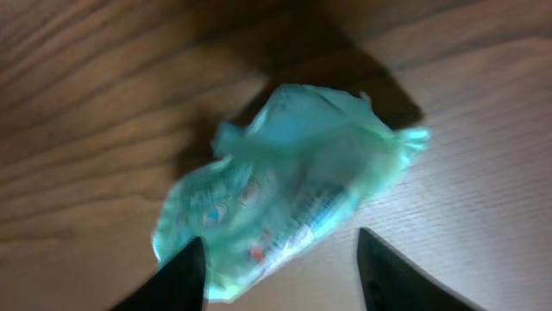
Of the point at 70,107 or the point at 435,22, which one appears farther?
the point at 70,107

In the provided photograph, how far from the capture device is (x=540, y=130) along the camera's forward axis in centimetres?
10.4

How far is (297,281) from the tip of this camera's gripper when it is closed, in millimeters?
84

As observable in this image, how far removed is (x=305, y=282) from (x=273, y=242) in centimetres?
8.1

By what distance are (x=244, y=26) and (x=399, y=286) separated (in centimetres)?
9.3

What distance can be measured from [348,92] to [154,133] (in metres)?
0.087

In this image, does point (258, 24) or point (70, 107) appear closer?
point (258, 24)

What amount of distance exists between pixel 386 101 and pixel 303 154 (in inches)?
1.51

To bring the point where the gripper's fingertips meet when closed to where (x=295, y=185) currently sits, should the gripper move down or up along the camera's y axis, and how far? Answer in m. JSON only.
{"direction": "up", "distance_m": 0.024}

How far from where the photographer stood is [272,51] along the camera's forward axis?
104mm

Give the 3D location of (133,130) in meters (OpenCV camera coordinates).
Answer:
(-0.065, -0.011, 0.129)

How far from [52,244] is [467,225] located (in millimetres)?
245

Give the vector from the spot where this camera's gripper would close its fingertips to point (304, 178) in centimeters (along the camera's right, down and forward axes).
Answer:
(1.1, -2.6, 0.7)

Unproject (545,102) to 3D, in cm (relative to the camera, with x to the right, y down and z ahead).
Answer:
(9.7, -1.9, 9.9)

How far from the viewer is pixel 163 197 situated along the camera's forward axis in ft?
0.484

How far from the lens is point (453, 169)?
11.7cm

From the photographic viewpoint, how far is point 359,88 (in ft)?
0.348

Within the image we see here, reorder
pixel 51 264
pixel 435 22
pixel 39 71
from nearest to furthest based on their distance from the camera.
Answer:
pixel 435 22 < pixel 39 71 < pixel 51 264

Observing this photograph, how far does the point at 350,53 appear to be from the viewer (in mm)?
100

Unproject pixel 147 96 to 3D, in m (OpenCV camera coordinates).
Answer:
(-0.054, -0.025, 0.119)

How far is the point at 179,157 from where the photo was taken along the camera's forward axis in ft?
0.438

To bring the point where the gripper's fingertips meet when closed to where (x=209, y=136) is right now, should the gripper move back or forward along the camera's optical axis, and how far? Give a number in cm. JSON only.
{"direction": "forward", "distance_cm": 3.0}

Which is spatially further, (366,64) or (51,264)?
(51,264)

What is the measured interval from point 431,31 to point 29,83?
6.52 inches

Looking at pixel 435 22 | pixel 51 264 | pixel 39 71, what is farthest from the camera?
pixel 51 264

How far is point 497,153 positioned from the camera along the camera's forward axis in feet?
0.364

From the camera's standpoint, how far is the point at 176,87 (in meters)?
0.116
